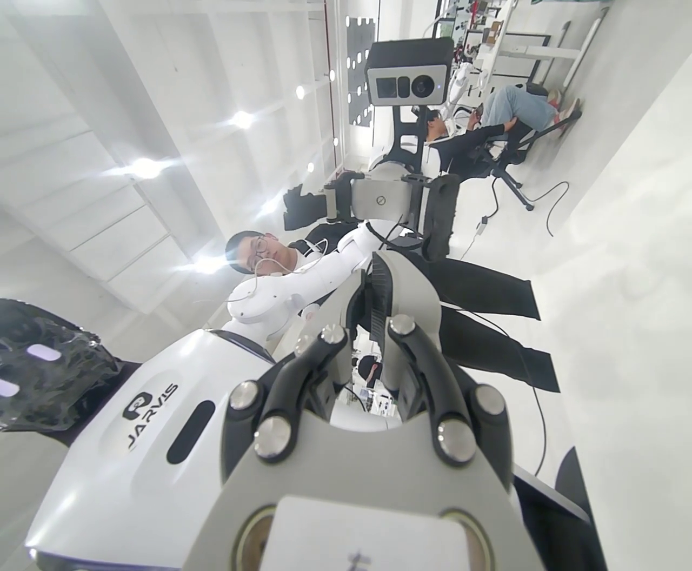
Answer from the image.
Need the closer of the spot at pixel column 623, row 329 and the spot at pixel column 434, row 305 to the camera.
spot at pixel column 434, row 305
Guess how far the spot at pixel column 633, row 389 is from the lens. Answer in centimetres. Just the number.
25.2
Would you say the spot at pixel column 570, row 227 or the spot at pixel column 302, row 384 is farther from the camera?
spot at pixel column 570, row 227
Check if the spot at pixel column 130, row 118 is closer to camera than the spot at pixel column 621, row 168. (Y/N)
N
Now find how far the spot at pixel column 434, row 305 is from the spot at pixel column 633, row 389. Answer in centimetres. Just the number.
31.5
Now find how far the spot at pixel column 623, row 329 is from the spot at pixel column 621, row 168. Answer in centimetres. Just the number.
22.5
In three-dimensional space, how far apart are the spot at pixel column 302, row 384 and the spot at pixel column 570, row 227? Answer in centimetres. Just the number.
51.9
